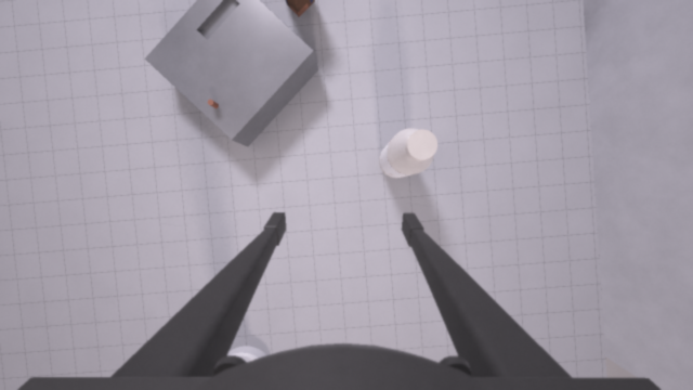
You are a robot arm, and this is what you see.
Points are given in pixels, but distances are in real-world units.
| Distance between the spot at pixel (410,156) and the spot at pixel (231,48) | 285 millimeters |
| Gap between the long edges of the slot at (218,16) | 20 millimeters |
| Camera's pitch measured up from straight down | 1 deg |
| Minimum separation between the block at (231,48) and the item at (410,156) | 158 millimeters |
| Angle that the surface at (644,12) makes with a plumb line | 0 deg |
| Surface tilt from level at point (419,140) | 0 deg |
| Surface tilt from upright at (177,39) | 90 deg |
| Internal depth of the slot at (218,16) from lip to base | 8 millimeters |
